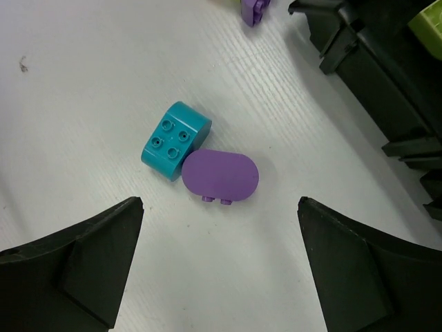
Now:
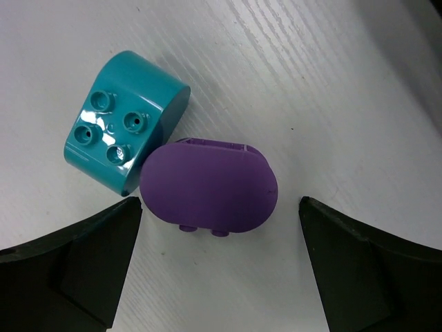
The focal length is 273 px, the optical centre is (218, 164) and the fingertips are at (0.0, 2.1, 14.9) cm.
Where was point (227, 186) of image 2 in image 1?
[229, 173]
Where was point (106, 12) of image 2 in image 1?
[166, 81]
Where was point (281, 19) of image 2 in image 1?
[263, 87]
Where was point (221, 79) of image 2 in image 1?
[228, 118]
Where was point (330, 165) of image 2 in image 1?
[293, 169]
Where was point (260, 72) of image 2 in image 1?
[251, 115]
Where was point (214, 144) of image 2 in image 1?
[223, 152]
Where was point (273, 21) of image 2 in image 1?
[259, 88]
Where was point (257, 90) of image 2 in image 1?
[249, 125]
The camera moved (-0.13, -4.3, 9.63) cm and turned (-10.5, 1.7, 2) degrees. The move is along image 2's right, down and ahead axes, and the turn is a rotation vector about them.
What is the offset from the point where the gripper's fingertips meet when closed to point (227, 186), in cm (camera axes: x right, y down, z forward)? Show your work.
In image 1: (229, 173)
Lens distortion: small
Corrected for the turn = (229, 173) rotated by (10.5, -1.7, -2) degrees = (220, 122)
Shift in y = 122 - 186 = -64 px
Pixels from centre = 122 - 164 = -42 px
Depth = (focal length * move down - pixels from centre * move ahead) / shift = (273 * (-4.3) - (-42) * 9.63) / (-64) = (-1173.9 - (-404.46)) / (-64) = -769.44 / (-64) = 12.0 cm
Right of the camera = (x - centre x) * depth / focal length = (227 - 218) * 12.0 / 273 = 0.4 cm
Down from the camera = (y - centre y) * depth / focal length = (186 - 164) * 12.0 / 273 = 1.0 cm
From the fingertips = (right, down, depth) - fingertips = (0.4, 1.0, 12.0) - (0.0, 2.1, 14.9) = (0.4, -1.1, -2.9) cm
Would closing now pinch that exact spot? no
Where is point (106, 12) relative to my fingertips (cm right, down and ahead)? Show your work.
In image 1: (166, 81)
Lens distortion: small
Corrected for the turn = (166, 81) rotated by (10.5, -1.7, -2) degrees = (149, 24)
Shift in x = 149 - 106 = 43 px
Pixels from centre = 149 - 218 = -69 px
Depth = (focal length * move right - pixels from centre * move ahead) / shift = (273 * (-0.13) - (-69) * 9.63) / 43 = (-35.49 - (-664.47)) / 43 = 628.98 / 43 = 14.6 cm
Right of the camera = (x - centre x) * depth / focal length = (106 - 218) * 14.6 / 273 = -6.0 cm
Down from the camera = (y - centre y) * depth / focal length = (12 - 164) * 14.6 / 273 = -8.1 cm
From the fingertips = (right, down, depth) - fingertips = (-6.0, -8.1, 14.6) - (0.0, 2.1, 14.9) = (-6.0, -10.2, -0.3) cm
Would closing now pinch that exact spot? no
